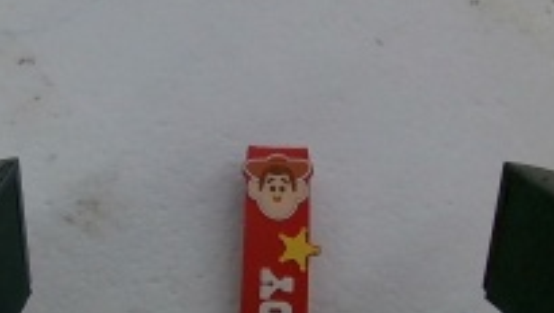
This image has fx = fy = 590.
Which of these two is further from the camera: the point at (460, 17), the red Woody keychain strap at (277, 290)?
point at (460, 17)

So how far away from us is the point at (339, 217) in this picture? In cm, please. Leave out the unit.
16.4

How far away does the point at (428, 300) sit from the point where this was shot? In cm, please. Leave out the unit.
15.7

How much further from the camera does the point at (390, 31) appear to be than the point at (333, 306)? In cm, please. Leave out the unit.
4.0

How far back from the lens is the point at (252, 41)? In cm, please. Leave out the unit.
18.6

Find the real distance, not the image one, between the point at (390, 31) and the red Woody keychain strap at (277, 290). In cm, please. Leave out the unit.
9.6

